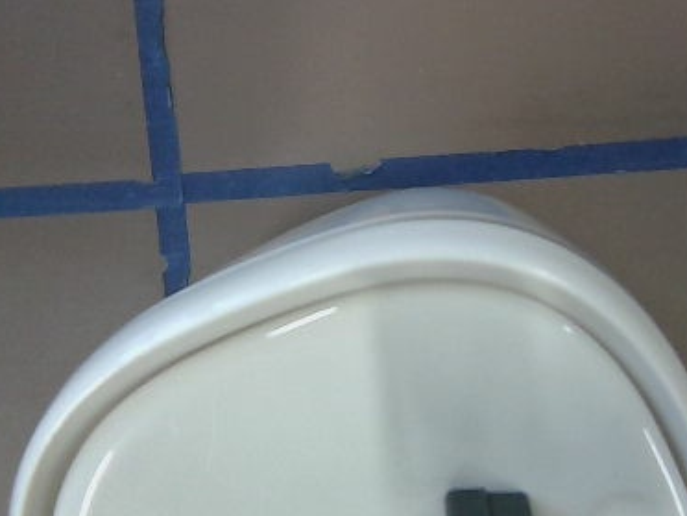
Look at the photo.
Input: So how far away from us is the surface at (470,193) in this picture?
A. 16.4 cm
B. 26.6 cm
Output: B.
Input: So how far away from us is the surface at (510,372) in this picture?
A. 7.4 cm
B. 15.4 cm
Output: B.
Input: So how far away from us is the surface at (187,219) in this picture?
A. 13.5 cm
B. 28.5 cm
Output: B.
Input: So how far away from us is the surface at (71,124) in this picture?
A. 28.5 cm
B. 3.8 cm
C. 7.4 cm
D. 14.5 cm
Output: A.
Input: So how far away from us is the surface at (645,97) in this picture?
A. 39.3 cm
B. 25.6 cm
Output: B.
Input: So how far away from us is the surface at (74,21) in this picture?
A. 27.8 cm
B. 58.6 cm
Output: A.
